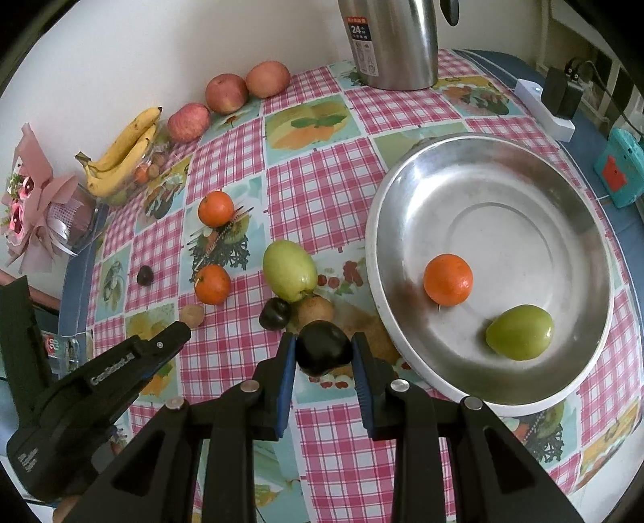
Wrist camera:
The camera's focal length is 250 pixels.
For this image, determine the depth of the checked tablecloth located at x=322, y=193. Answer in a sentence.
=> The checked tablecloth located at x=322, y=193 sits about 230 millimeters away.
Can you tell if the small brown kiwi located at x=191, y=315 is more than 500 millimeters away from the camera? Return a boolean.
=> false
Is the surface at x=443, y=120 less than 94 millimeters away from where the picture was taken? Return a boolean.
=> false
depth of the large green fruit located at x=290, y=270
Tell me briefly.
=> Estimated at 175 millimeters.
How far does the camera sit from the surface at x=197, y=425? Tell me briefly.
=> Somewhere near 61 millimeters.
Which one is farther, camera-wise: the surface at x=332, y=191 or the surface at x=455, y=281? Answer in a sentence.
=> The surface at x=332, y=191 is farther.
What's the depth of the lone small dark plum located at x=145, y=275 in this frame? Tell me briefly.
=> Close to 253 millimeters.
